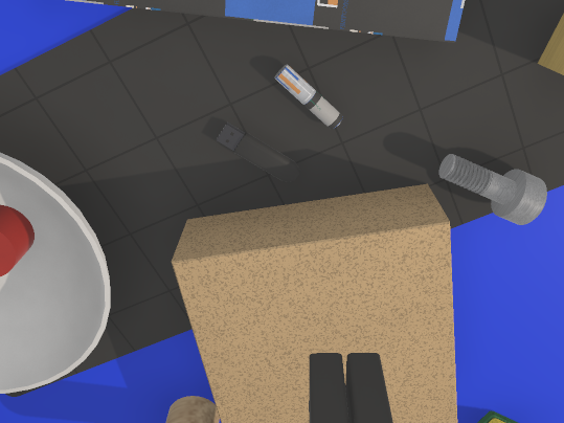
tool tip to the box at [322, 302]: 169 mm
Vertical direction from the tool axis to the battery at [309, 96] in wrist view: up
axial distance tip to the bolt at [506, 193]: 171 mm
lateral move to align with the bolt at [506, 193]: right 110 mm
